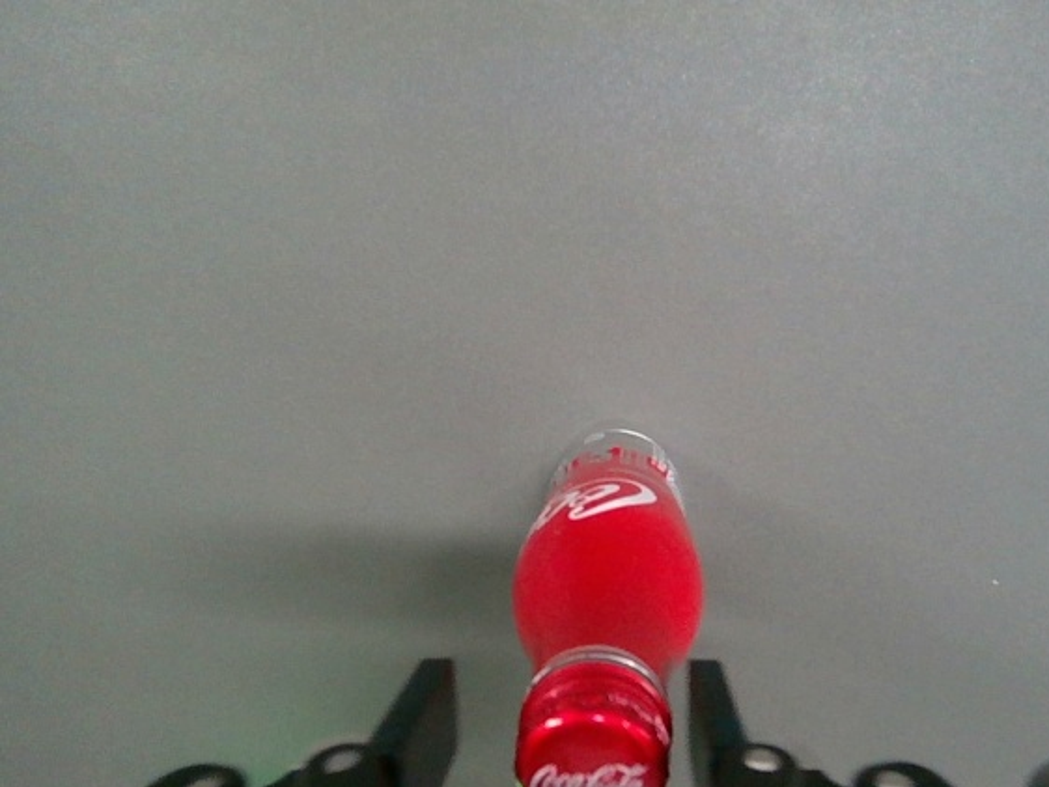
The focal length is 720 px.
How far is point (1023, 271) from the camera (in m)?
0.28
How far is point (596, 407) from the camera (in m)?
0.29
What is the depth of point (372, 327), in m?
0.29
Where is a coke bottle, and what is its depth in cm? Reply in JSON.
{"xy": [607, 577], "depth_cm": 15.7}
